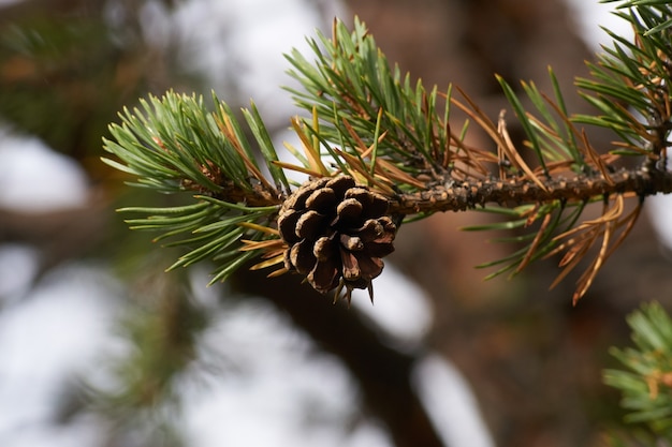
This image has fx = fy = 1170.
### Would a ruler show the pine cone at pixel (336,234) as wider than 0.09 meters?
A. Yes
B. No
B. No

### How far is the pine cone at pixel (336,234) from where the picture was taken?
A. 0.127 meters
B. 0.220 meters
C. 0.074 meters
D. 0.379 meters
D. 0.379 meters

